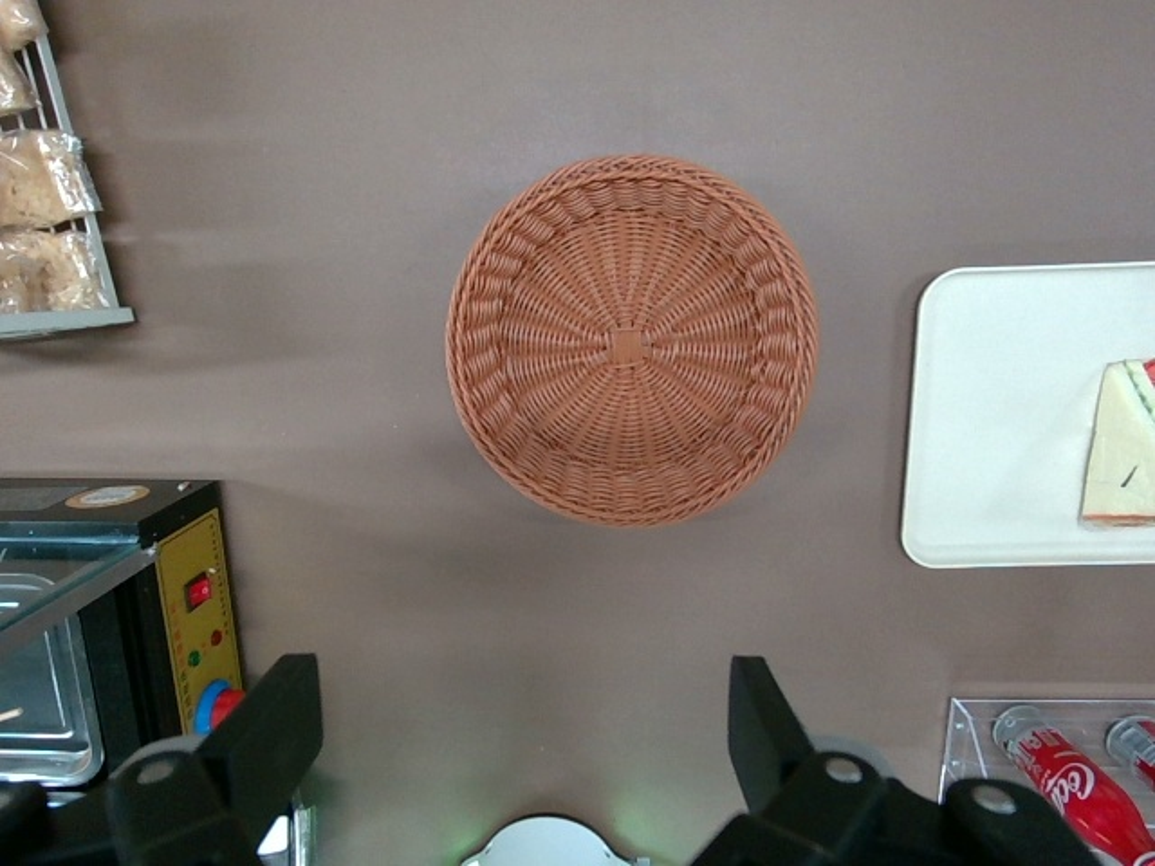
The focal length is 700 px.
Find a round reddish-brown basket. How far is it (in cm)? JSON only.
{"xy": [632, 341], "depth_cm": 59.3}
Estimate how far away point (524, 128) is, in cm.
57.0
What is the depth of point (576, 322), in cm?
59.2
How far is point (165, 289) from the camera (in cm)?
61.4
